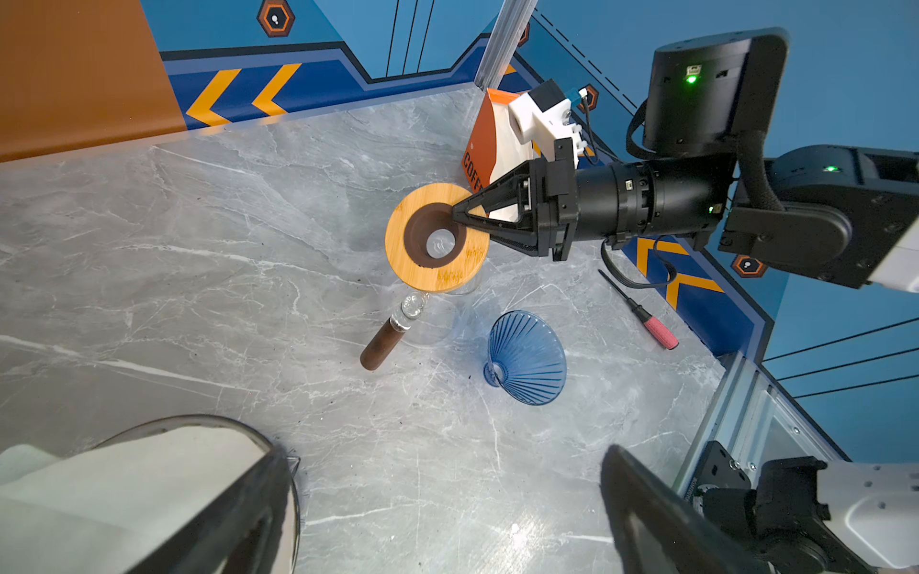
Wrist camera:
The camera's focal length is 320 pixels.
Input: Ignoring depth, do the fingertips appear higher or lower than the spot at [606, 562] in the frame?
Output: The fingertips are higher in the frame.
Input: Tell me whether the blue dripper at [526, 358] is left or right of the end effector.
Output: It's right for the blue dripper at [526, 358].
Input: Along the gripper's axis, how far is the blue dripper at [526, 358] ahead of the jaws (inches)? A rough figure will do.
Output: Still 9 in.
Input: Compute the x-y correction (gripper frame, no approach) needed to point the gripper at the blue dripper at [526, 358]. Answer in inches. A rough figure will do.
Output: Shift 4 in right and 6 in down.
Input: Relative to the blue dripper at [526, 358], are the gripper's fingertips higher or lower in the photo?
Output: In the photo, the gripper's fingertips appear lower than the blue dripper at [526, 358].
